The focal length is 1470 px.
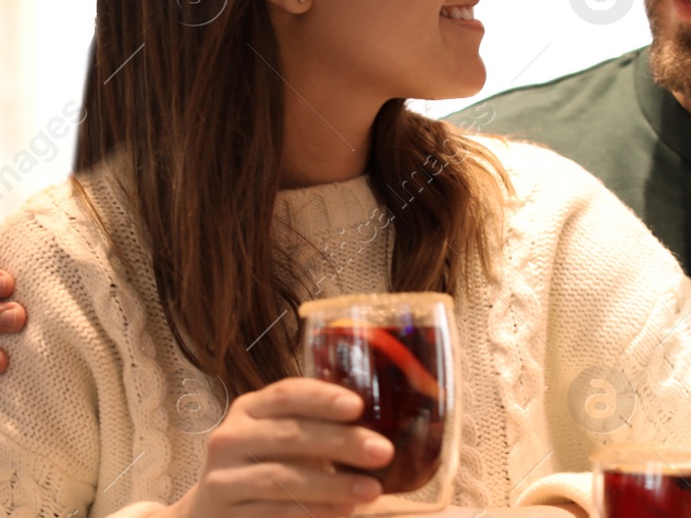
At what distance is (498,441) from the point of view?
1528 mm

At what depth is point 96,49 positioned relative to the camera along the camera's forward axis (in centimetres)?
165

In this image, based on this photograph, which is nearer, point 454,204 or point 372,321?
point 372,321

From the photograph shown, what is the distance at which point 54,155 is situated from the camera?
10.9 feet

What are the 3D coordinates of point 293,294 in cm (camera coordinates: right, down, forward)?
(-5, 4, 156)

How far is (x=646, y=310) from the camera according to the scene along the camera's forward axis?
1560mm

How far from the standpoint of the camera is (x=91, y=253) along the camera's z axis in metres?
1.50

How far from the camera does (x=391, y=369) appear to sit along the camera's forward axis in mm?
1073

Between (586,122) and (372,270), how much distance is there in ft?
2.13

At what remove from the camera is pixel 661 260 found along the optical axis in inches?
63.9

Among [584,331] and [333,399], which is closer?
[333,399]

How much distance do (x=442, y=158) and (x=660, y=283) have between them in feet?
0.96

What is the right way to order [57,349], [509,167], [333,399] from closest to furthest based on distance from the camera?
[333,399]
[57,349]
[509,167]

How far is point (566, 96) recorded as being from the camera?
223 cm

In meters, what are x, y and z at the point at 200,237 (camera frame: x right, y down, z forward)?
(-0.15, -0.02, 1.52)

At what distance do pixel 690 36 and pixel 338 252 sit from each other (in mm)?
708

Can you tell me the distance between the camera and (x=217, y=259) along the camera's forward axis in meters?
1.51

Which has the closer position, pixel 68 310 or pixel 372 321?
pixel 372 321

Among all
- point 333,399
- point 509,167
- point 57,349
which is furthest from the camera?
point 509,167

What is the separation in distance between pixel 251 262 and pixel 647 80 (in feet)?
2.85

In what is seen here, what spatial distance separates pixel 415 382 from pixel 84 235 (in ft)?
1.81

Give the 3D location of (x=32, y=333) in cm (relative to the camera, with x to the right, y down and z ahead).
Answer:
(-30, 7, 144)

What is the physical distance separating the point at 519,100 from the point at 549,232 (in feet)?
2.08
